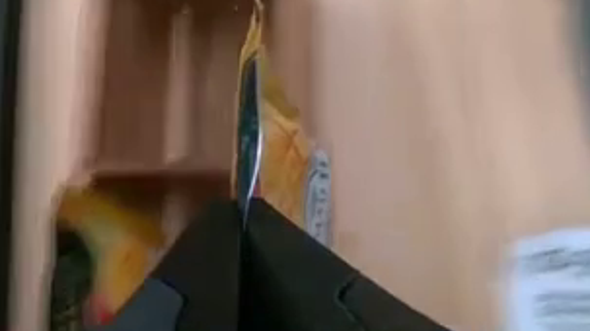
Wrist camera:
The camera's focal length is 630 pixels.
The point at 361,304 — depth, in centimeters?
7.1 cm
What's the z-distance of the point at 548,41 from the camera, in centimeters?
23.7 cm
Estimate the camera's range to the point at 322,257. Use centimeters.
8.2 cm
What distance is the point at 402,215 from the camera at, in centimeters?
23.1 cm
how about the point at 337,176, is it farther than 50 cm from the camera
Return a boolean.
False
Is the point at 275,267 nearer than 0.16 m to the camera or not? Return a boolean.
True
